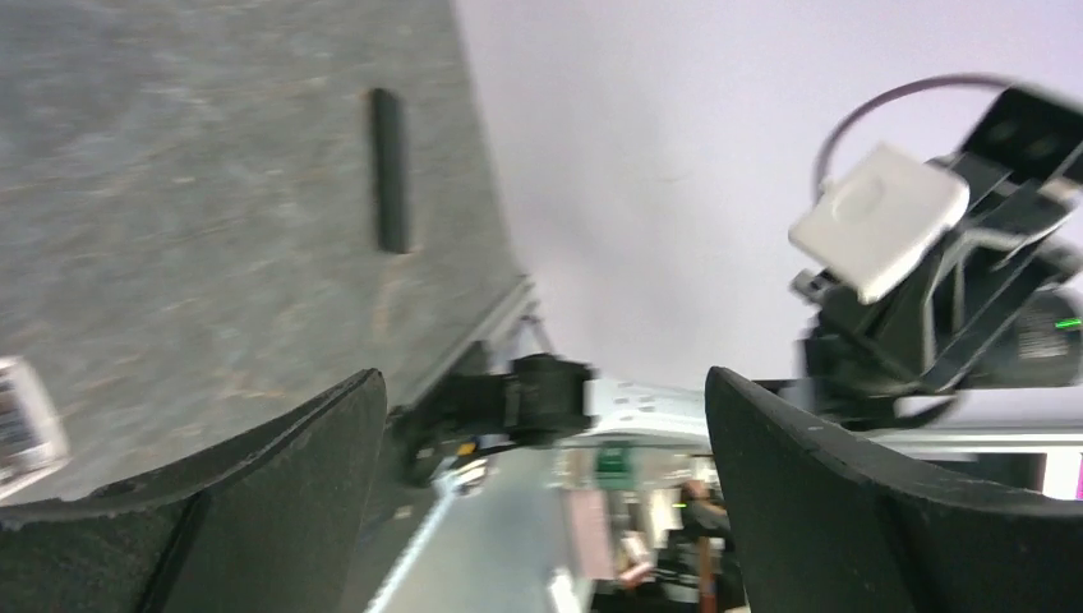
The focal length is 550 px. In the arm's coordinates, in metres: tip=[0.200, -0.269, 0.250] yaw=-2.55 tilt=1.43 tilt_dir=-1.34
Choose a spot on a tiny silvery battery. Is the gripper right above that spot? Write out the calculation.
Tiny silvery battery: pixel (35, 456)
Where the gripper would land: (36, 417)
Error right in the image ~ 0.003 m
Error up in the image ~ -0.015 m
Image right, in the arm's axes = (cos(yaw), sin(yaw)) = (cos(-2.55), sin(-2.55)) = (-0.830, -0.558)
Image up, in the arm's axes = (-sin(yaw), cos(yaw)) = (0.558, -0.830)
Move = error right * image right + error up * image up = 0.003 * (-0.830, -0.558) + (-0.015) * (0.558, -0.830) = (-0.011, 0.011) m
New position = tip + move = (0.200, -0.269) + (-0.011, 0.011) = (0.189, -0.258) m
Length of the move = sqrt((-0.011)**2 + 0.011**2) = 0.016 m
Lined up (within 0.02 m)? 0.016 < 0.02, so yes
